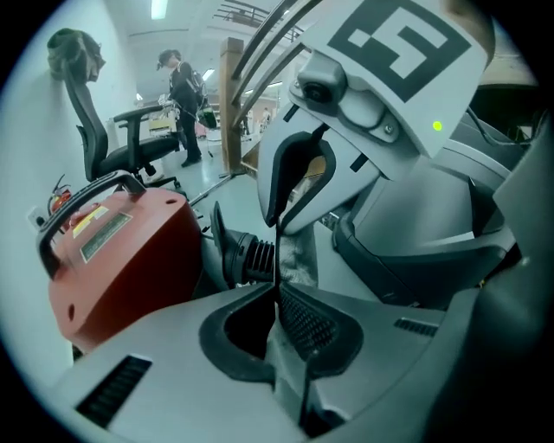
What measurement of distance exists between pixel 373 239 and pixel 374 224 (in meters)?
0.062

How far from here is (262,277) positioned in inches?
5.01

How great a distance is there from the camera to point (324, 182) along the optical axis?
0.316ft

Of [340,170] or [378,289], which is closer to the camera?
[340,170]

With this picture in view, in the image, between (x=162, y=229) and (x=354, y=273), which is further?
(x=354, y=273)

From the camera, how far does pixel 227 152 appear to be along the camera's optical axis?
116.4 centimetres

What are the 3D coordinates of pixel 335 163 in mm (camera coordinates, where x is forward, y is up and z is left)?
(87, 42, -43)

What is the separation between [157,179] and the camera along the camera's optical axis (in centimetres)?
111.2

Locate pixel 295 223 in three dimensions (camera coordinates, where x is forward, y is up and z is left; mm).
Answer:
(118, -3, -17)

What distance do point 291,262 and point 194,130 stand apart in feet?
6.482

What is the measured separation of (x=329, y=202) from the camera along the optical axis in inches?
3.87

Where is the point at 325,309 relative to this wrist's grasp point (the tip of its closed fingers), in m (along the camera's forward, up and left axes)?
(-0.053, 0.008, -0.017)

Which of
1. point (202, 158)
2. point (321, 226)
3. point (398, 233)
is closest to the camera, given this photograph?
point (398, 233)

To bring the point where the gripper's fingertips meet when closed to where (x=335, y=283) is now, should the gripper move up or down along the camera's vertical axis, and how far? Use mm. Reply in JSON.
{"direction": "down", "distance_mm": 224}

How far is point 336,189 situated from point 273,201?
5.6 centimetres

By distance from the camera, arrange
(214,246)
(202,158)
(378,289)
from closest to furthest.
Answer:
(214,246) → (378,289) → (202,158)

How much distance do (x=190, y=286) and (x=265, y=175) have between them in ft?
0.432

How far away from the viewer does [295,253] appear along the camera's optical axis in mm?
127

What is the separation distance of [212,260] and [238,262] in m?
0.030

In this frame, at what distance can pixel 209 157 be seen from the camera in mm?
1737

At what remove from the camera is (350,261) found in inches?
22.01

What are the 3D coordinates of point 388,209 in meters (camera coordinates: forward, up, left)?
(0.371, 0.037, -0.383)

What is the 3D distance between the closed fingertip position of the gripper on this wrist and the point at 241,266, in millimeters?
46

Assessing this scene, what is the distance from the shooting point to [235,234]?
0.141m

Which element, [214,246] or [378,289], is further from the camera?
[378,289]

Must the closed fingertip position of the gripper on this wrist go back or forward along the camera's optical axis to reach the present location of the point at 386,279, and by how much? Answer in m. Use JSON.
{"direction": "forward", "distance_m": 0.293}

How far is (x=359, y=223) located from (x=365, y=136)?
1.672 ft
